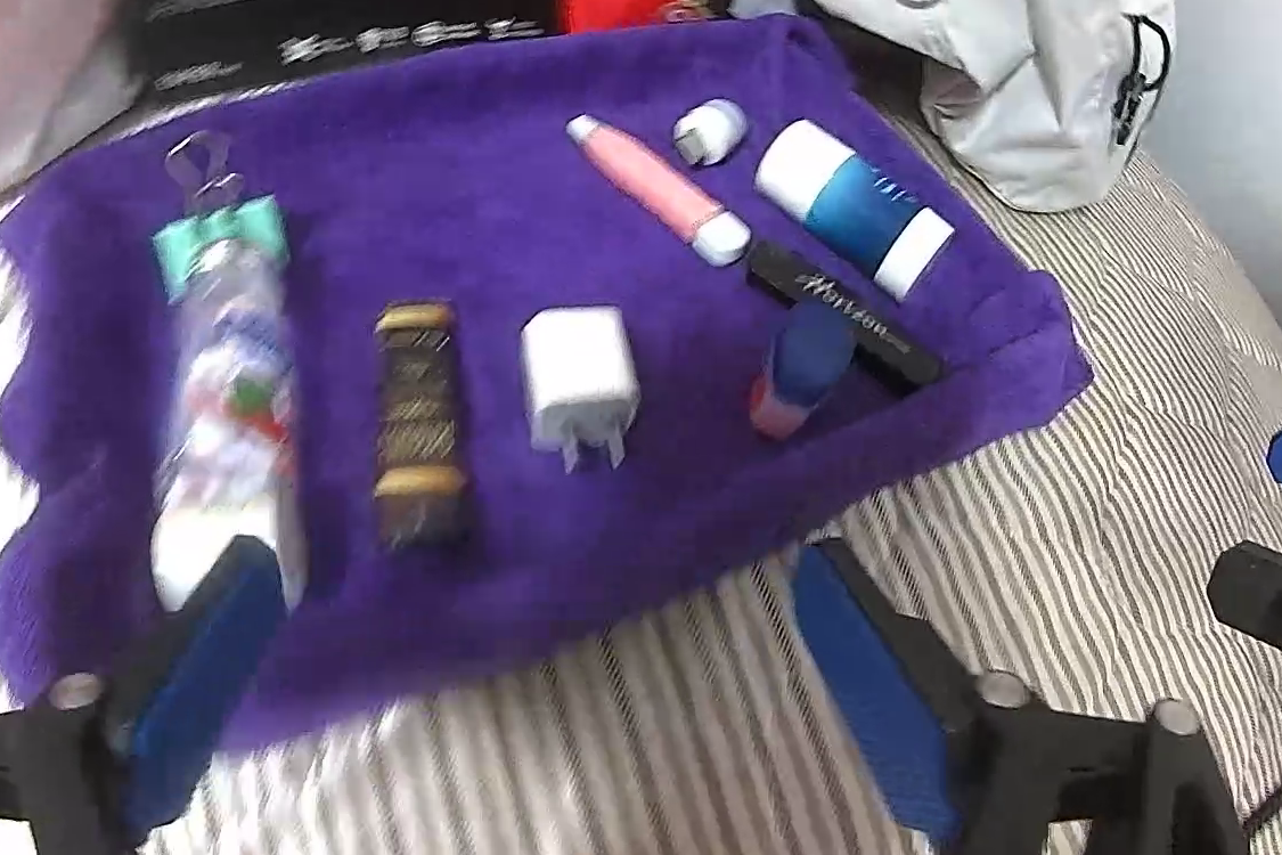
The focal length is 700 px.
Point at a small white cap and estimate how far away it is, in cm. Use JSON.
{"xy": [710, 131], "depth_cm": 26.4}
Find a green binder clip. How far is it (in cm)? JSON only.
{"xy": [220, 234], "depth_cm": 21.4}
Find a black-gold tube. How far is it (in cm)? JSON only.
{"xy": [419, 441], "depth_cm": 18.4}
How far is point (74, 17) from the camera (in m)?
0.231
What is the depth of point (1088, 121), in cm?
23.2
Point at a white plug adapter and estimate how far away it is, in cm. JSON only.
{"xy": [579, 376], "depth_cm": 18.2}
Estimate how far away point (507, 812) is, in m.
0.140
